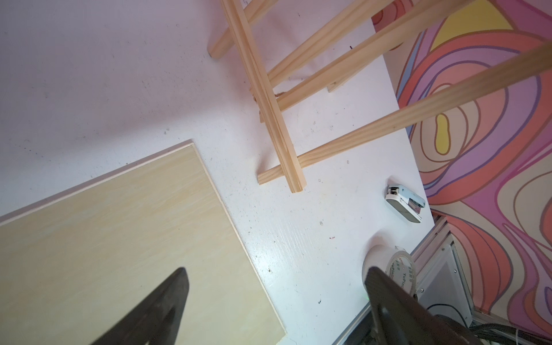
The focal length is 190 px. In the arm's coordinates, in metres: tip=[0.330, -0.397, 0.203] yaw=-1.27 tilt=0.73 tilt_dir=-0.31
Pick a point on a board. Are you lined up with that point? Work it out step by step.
Board: at (95, 245)
Going straight down, the gripper lands at: (213, 224)
Gap right in the picture ≈ -0.122 m
Gap up in the picture ≈ -0.012 m
Picture right, in the arm's axes = (cos(yaw), sin(yaw)) = (cos(-1.27), sin(-1.27)) = (0.296, -0.955)
Picture up, in the arm's axes = (-sin(yaw), cos(yaw)) = (0.955, 0.296)
Move = gap right × picture right + gap up × picture up = -0.122 × (0.296, -0.955) + (-0.012) × (0.955, 0.296) = (-0.048, 0.113) m
Target = tip + move = (0.330, -0.397) + (-0.048, 0.113) = (0.282, -0.284) m
Length of the move = √((-0.048)² + 0.113²) = 0.123 m
Lined up (within 0.02 m)? 0.123 ≥ 0.02, so no
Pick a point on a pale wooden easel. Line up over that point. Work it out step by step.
Pale wooden easel: at (261, 79)
Going straight down, the gripper lands at: (213, 224)
Gap right in the picture ≈ 0.030 m
Gap up in the picture ≈ 0.153 m
Picture right, in the arm's axes = (cos(yaw), sin(yaw)) = (cos(-1.27), sin(-1.27)) = (0.296, -0.955)
Picture up, in the arm's axes = (-sin(yaw), cos(yaw)) = (0.955, 0.296)
Move = gap right × picture right + gap up × picture up = 0.030 × (0.296, -0.955) + 0.153 × (0.955, 0.296) = (0.155, 0.017) m
Target = tip + move = (0.330, -0.397) + (0.155, 0.017) = (0.485, -0.380) m
Length of the move = √(0.155² + 0.017²) = 0.156 m
Lined up to begin with (within 0.02 m)? 0.156 ≥ 0.02, so no
